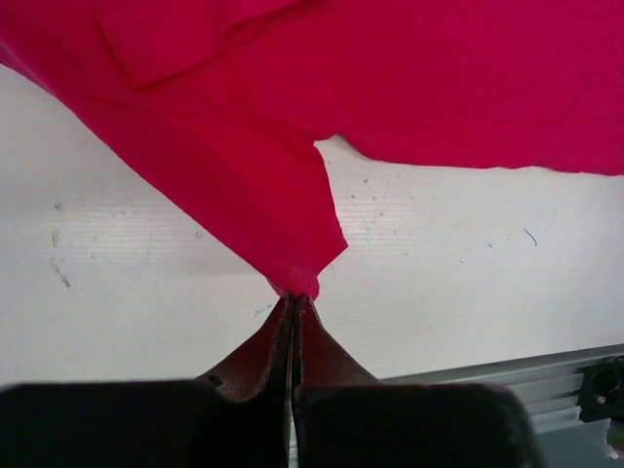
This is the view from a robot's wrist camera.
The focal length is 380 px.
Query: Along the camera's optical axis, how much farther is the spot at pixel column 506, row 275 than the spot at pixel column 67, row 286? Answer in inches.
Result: 3.8 inches.
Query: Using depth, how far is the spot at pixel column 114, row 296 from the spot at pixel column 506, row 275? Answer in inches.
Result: 13.6 inches.
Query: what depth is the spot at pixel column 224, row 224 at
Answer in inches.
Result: 11.1 inches.
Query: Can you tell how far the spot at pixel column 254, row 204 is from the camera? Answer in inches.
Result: 11.1 inches.
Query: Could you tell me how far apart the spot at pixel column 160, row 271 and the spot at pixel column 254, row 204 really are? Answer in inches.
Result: 3.4 inches.
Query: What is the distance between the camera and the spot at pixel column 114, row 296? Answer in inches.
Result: 11.0 inches.
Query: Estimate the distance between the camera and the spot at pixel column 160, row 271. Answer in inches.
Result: 11.2 inches.
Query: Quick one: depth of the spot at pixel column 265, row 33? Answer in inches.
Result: 10.0 inches.
